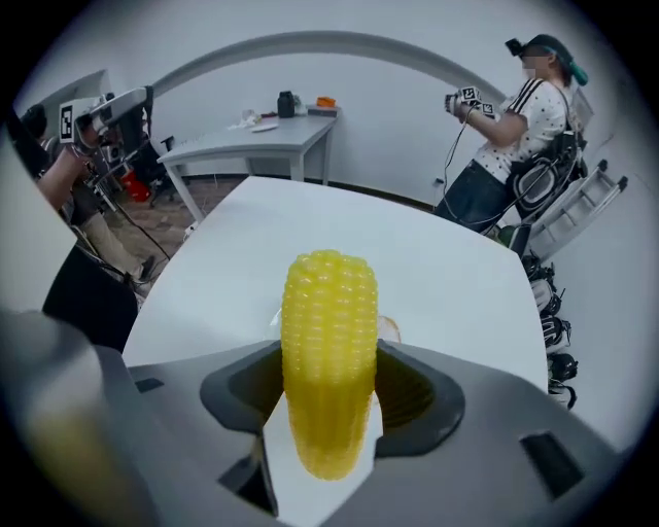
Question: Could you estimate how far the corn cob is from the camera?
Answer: approx. 65 mm

